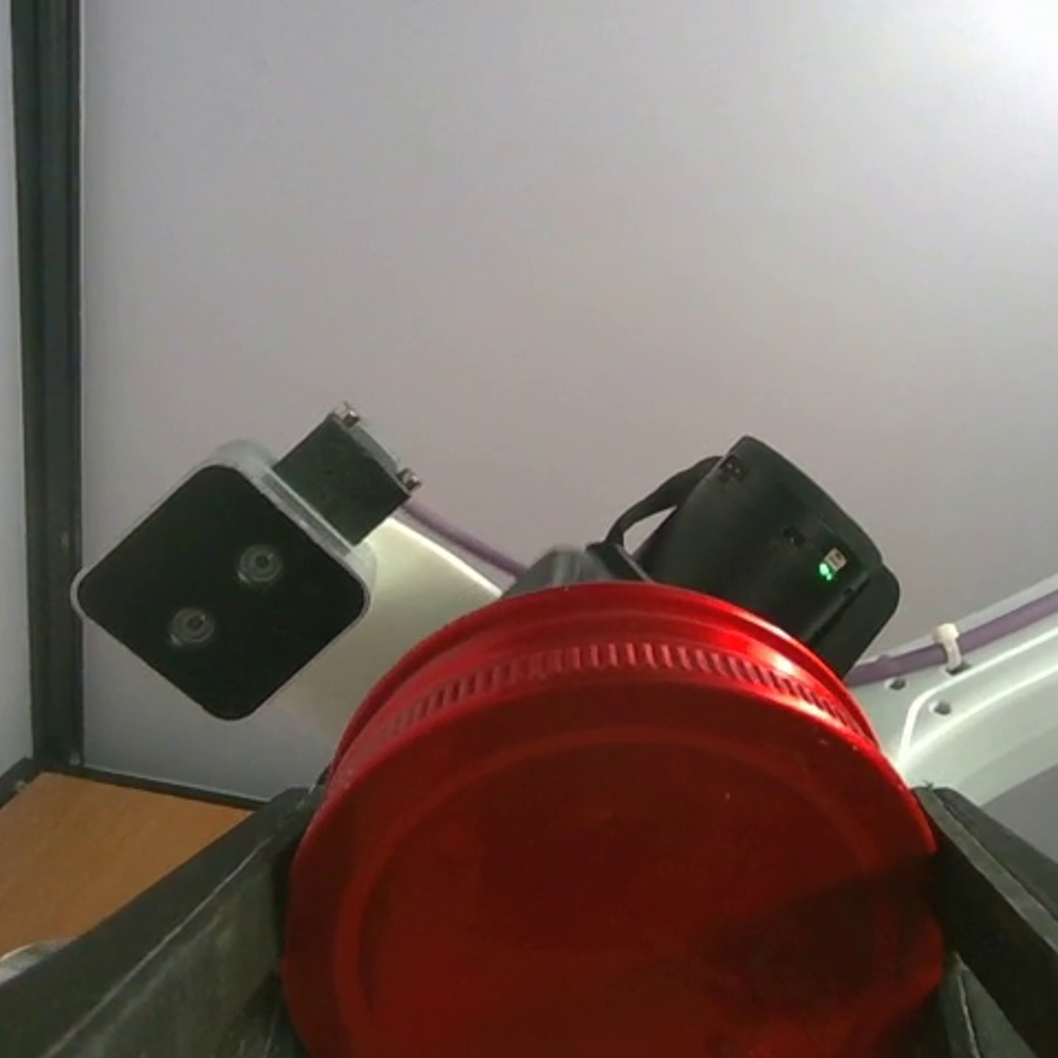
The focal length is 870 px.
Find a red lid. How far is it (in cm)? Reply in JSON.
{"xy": [616, 827], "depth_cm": 7.9}
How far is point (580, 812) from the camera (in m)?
0.078
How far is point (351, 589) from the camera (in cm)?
16.8
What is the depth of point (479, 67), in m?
0.621
